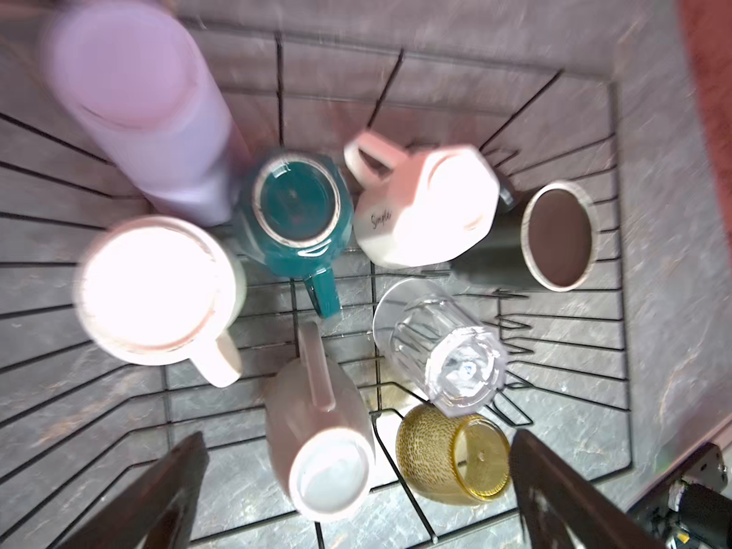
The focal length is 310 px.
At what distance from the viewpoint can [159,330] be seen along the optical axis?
17.7 centimetres

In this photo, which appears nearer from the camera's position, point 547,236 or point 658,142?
point 547,236

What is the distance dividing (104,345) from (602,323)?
1.770 feet

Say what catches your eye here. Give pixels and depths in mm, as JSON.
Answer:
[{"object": "lavender tumbler", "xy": [135, 104], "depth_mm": 132}]

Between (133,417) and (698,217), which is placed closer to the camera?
(133,417)

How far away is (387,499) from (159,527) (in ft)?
1.041

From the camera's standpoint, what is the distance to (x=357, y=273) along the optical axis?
323 millimetres

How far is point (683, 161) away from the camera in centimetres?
47.8

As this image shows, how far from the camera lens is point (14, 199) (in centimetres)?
23.7

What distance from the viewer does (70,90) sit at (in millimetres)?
125

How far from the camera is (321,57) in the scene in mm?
310

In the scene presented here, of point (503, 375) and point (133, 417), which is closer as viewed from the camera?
point (503, 375)

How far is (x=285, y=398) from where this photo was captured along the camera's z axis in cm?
22.5

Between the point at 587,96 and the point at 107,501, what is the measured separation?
0.674m

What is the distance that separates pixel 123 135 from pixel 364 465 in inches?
8.18

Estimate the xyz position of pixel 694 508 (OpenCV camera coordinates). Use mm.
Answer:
(442, 294, 430)

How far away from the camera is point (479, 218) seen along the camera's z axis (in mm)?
203

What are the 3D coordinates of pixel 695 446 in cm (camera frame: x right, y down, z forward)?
(50.6, 24.7, 49.0)
